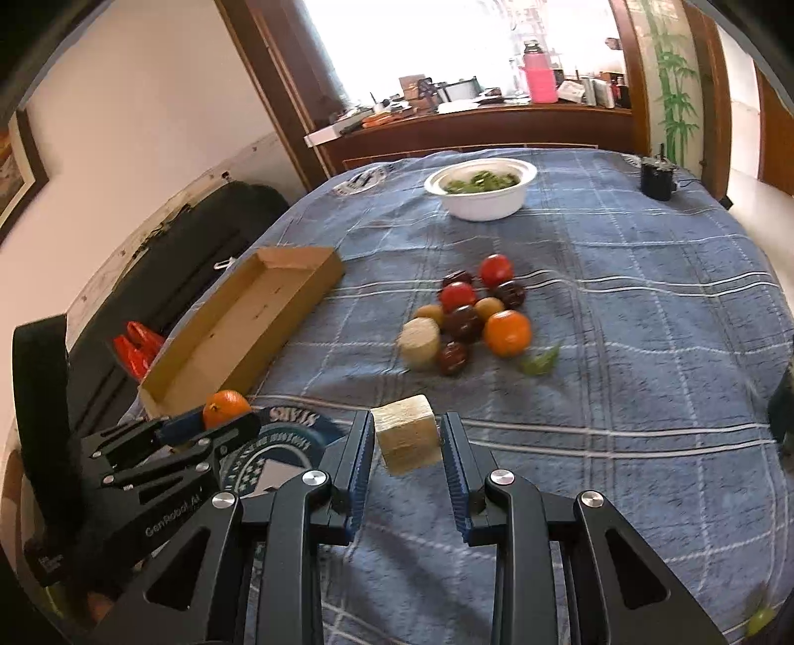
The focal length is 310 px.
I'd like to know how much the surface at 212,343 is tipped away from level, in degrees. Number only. 1
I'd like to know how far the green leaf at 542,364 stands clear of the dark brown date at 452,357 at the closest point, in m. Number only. 0.040
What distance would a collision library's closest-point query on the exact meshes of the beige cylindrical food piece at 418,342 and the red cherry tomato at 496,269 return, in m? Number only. 0.069
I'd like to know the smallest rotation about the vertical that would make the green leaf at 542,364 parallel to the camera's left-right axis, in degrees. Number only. 12
